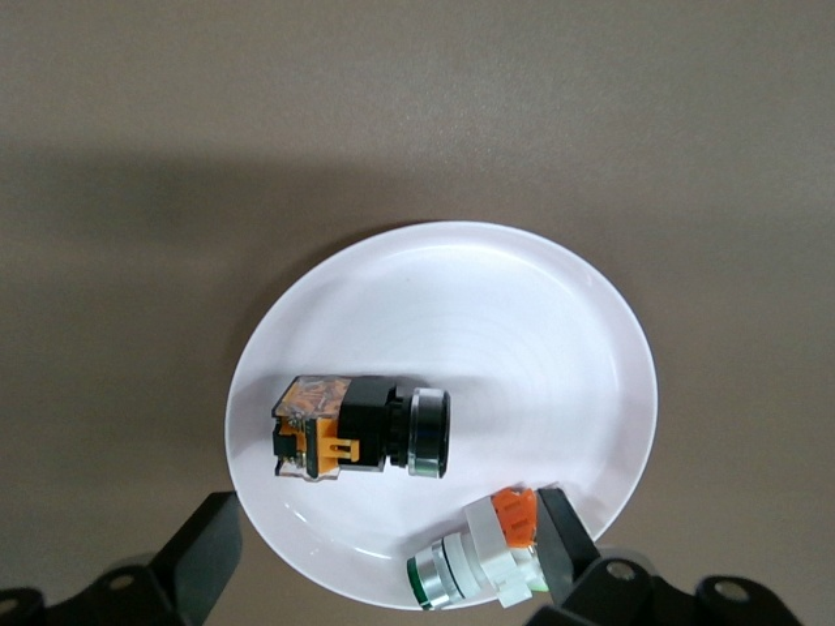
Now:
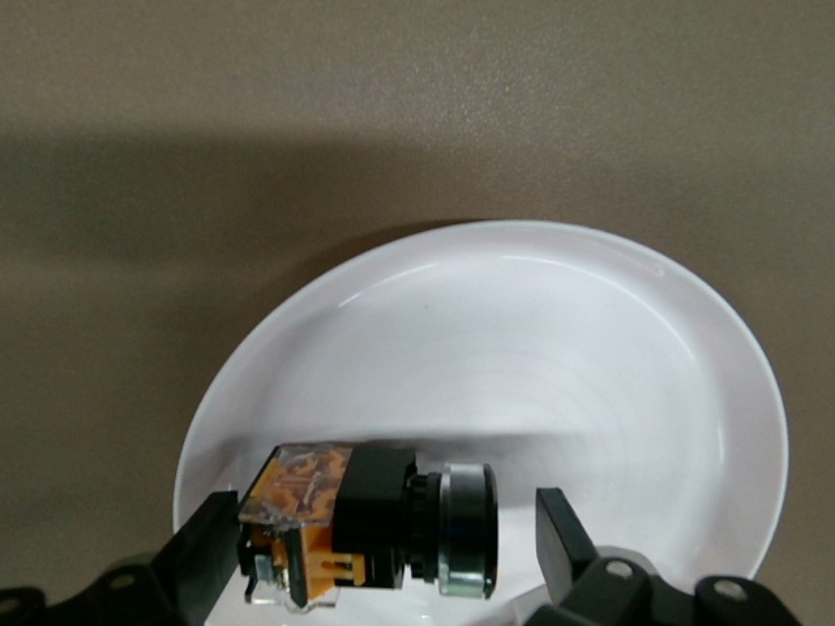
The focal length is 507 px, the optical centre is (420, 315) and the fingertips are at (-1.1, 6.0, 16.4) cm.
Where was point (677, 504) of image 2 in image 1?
[586, 436]
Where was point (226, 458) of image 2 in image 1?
[261, 384]
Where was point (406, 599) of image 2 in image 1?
[386, 482]
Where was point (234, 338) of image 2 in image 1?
[269, 300]
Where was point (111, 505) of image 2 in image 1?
[177, 421]
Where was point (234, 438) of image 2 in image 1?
[267, 374]
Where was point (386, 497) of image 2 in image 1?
[375, 405]
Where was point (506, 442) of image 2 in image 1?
[463, 382]
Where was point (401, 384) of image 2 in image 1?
[387, 334]
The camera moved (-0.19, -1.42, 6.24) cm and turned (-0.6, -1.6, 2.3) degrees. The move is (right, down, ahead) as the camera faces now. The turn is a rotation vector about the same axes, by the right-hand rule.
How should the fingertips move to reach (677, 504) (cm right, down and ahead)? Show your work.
In image 1: (586, 436)
Lens distortion: small
Corrected for the turn = (586, 436) rotated by (0.6, 1.6, -2.3) degrees = (606, 424)
Shift in y = 424 - 504 = -80 px
Pixels from centre = 424 - 315 = 109 px
Depth = (focal length * move down - pixels from centre * move ahead) / shift = (507 * (-1.42) - 109 * 6.24) / (-80) = (-719.94 - 680.16) / (-80) = -1400.1 / (-80) = 17.5 cm
Right of the camera ~ 9.0 cm
Down from the camera ~ 6.6 cm
From the fingertips = (right, down, depth) - fingertips = (9.0, 6.6, 17.5) - (-1.1, 6.0, 16.4) = (10.1, 0.6, 1.1) cm
Would the fingertips close on that exact spot? no
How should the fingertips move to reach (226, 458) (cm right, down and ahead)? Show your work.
In image 1: (261, 384)
Lens distortion: small
Corrected for the turn = (261, 384) rotated by (0.6, 1.6, -2.3) degrees = (279, 384)
Shift in y = 384 - 458 = -74 px
Pixels from centre = 384 - 315 = 69 px
Depth = (focal length * move down - pixels from centre * move ahead) / shift = (507 * (-1.42) - 69 * 6.24) / (-74) = (-719.94 - 430.56) / (-74) = -1150.5 / (-74) = 15.5 cm
Right of the camera = (x - centre x) * depth / focal length = (226 - 420) * 15.5 / 507 = -5.9 cm
Down from the camera = (y - centre y) * depth / focal length = (458 - 315) * 15.5 / 507 = 4.4 cm
From the fingertips = (right, down, depth) - fingertips = (-5.9, 4.4, 15.5) - (-1.1, 6.0, 16.4) = (-4.8, -1.6, -0.9) cm
Would the fingertips close on that exact spot? maybe
